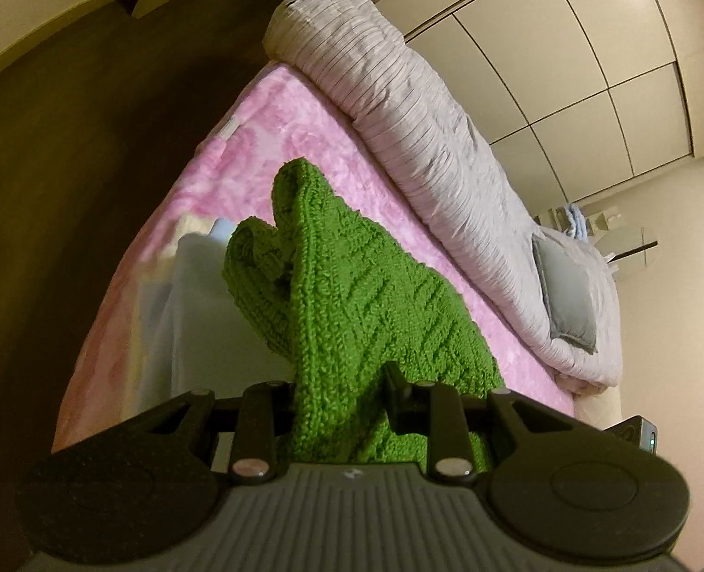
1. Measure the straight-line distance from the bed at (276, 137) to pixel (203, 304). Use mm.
311
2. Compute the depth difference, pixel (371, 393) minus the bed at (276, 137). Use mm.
-326
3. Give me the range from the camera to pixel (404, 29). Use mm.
1374
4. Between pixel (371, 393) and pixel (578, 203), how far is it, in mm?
2721
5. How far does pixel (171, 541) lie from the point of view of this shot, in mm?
38
